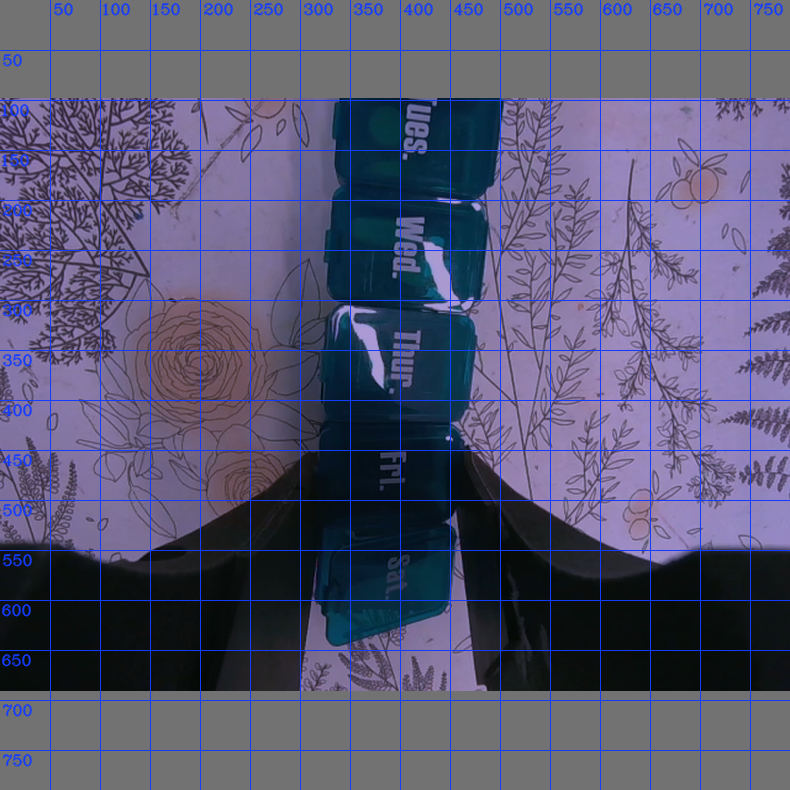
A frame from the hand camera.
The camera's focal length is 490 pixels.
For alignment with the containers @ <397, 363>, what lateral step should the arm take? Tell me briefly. Lining my fingers up with the containers @ <397, 363> takes a sideways move of 0.2 cm right.
